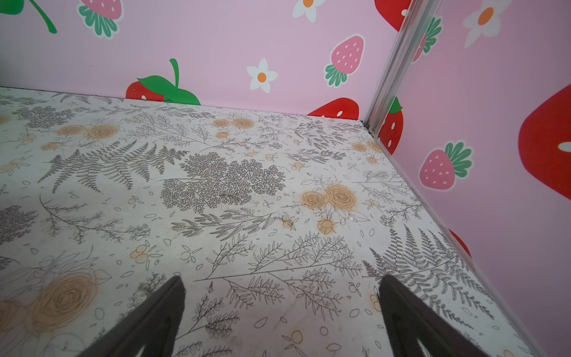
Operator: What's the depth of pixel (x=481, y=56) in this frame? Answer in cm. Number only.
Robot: 27.0
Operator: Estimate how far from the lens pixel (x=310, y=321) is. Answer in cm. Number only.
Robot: 16.2
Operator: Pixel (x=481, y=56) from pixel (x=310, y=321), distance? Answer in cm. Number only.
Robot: 37.5
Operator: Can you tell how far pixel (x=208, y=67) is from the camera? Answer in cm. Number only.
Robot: 39.9
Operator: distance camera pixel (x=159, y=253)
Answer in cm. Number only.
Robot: 18.4
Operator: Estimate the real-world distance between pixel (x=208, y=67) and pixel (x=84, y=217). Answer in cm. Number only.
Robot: 31.6
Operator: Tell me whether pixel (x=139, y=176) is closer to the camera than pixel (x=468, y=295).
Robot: no
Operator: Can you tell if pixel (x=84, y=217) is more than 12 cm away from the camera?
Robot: yes
